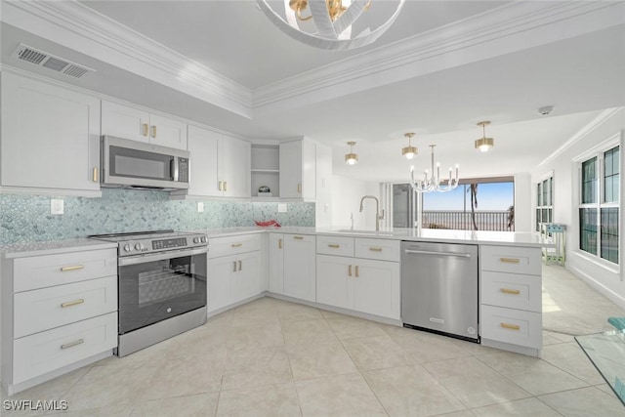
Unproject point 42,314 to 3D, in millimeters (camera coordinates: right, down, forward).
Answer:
(-1791, 706, 1909)

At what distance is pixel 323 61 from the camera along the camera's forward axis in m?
2.38

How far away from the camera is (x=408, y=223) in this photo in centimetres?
1130

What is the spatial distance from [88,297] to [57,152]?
111cm

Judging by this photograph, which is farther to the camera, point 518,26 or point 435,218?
point 435,218

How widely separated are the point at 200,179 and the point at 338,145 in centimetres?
215

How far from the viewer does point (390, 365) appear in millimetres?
2168

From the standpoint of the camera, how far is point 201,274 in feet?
9.59

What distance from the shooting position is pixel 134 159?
2.58 meters

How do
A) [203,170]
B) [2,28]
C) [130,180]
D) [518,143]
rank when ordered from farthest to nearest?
1. [518,143]
2. [203,170]
3. [130,180]
4. [2,28]

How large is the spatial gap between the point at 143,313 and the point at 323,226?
2534 mm

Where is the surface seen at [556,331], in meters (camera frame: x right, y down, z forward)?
(2.33, 1.17, 2.75)

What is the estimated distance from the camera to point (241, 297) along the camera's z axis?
3443 millimetres

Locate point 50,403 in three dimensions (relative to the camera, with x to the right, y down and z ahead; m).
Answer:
(-1.59, 1.18, 1.74)

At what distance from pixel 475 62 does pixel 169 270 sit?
2.92 meters

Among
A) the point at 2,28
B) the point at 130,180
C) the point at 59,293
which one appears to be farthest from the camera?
the point at 130,180

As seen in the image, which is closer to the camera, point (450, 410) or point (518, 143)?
point (450, 410)

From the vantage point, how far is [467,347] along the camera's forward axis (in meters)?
2.46

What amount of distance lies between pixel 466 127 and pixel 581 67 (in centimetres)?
140

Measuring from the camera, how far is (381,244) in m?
2.98

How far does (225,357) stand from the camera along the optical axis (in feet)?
7.46

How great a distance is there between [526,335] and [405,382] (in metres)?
1.14

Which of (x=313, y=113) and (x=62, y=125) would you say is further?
(x=313, y=113)
